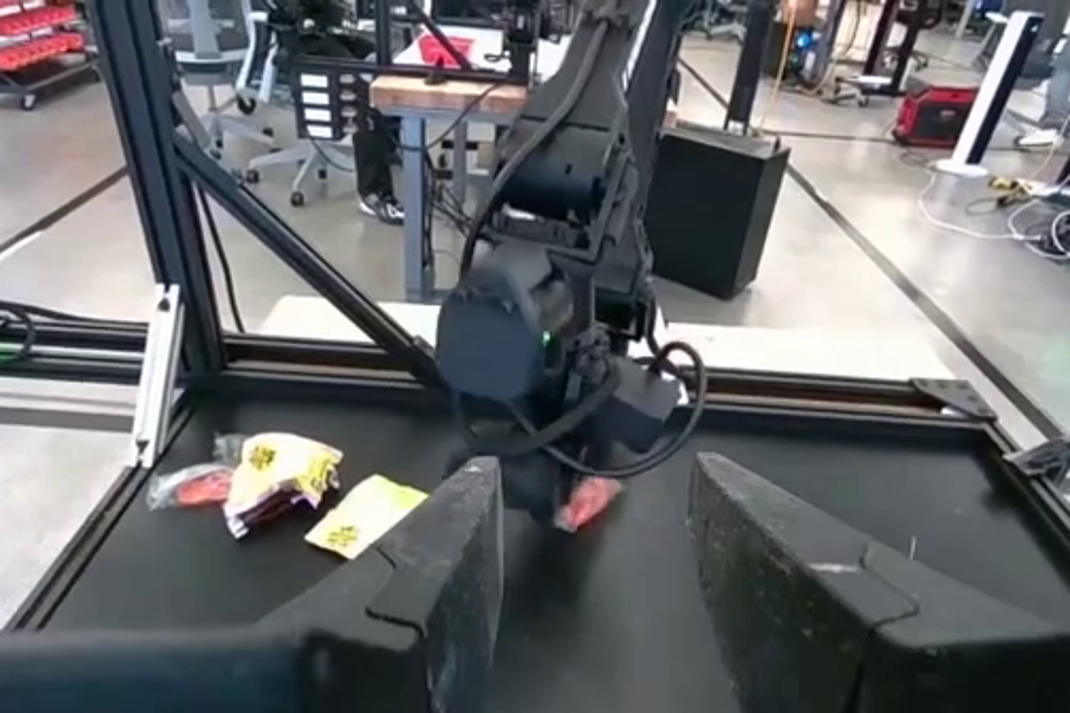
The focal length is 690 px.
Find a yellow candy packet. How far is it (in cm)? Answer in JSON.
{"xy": [378, 501], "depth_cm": 52.2}
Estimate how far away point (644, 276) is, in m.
0.562
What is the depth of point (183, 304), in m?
0.580
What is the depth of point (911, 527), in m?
0.545
